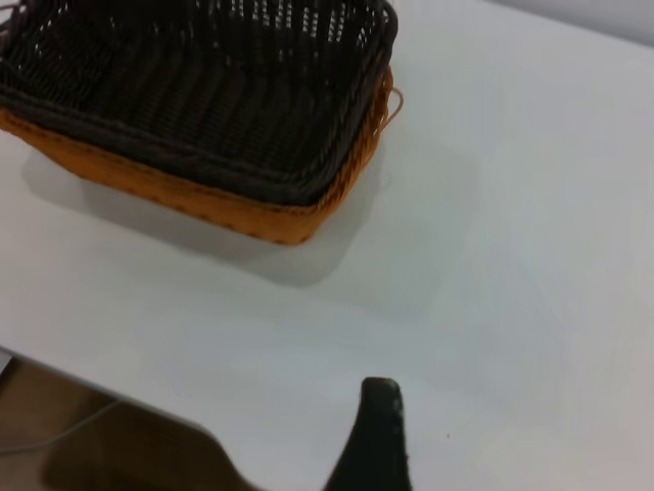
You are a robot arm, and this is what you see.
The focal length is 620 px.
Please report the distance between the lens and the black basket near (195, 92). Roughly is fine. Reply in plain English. Somewhere near 61 centimetres.
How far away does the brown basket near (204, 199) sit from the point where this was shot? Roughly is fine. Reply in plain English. 49 centimetres from the camera.
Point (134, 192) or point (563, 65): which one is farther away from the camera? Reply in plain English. Point (563, 65) is the more distant one.
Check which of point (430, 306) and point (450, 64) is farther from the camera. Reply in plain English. I think point (450, 64).
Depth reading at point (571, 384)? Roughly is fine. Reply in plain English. About 49 centimetres.
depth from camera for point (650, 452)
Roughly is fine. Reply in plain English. Close to 47 centimetres.
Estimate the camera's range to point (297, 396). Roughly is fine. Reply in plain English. The camera is 48 centimetres from point (297, 396).
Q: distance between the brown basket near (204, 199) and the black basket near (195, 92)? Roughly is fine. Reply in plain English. That's roughly 16 centimetres.
